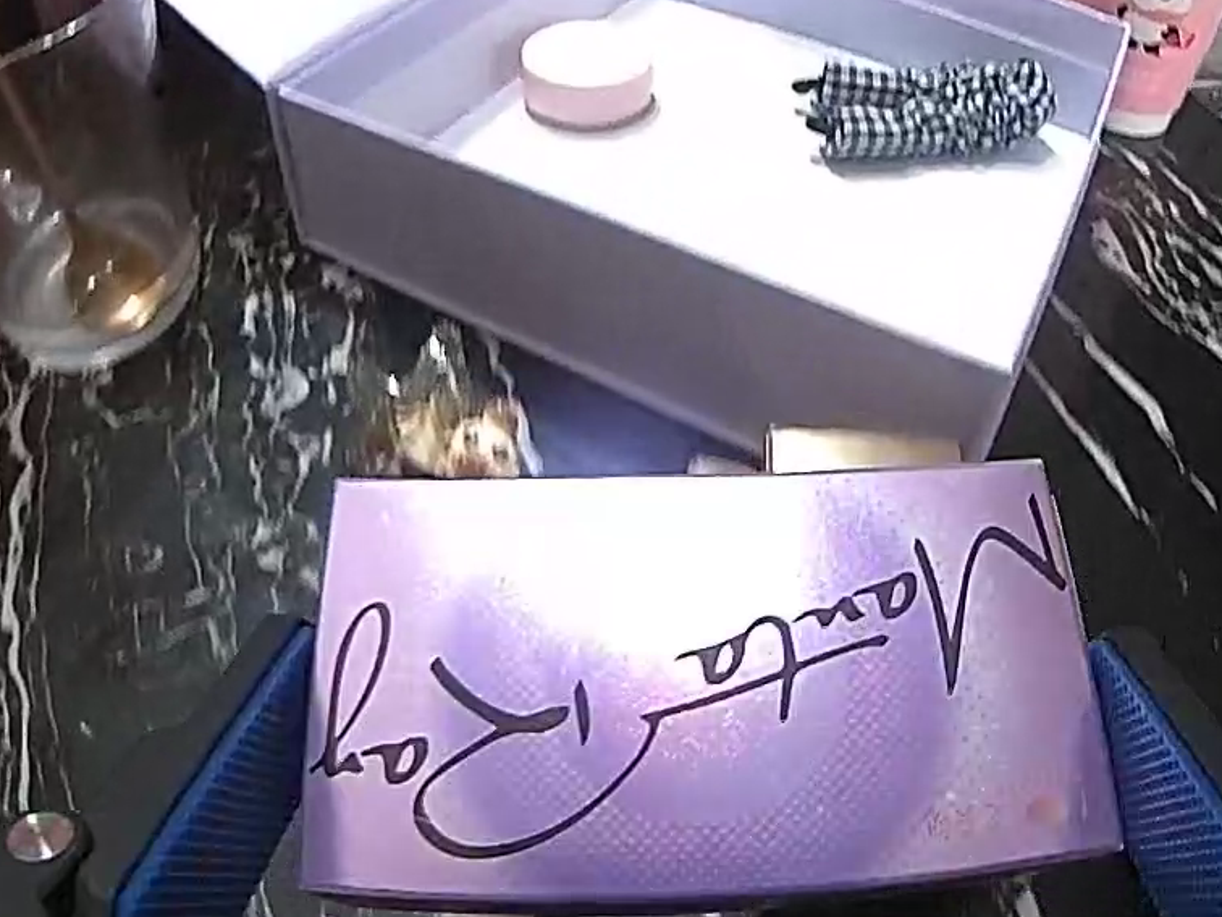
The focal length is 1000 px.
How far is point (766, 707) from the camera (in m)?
0.101
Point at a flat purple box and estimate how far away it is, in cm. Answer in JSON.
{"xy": [702, 683], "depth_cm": 10.2}
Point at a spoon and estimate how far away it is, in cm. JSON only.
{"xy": [118, 280], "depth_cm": 25.2}
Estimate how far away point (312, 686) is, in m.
0.100
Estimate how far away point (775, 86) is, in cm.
39.1
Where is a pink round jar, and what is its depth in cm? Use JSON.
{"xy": [589, 76], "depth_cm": 34.8}
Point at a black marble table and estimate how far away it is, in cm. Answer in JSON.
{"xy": [217, 553], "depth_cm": 22.7}
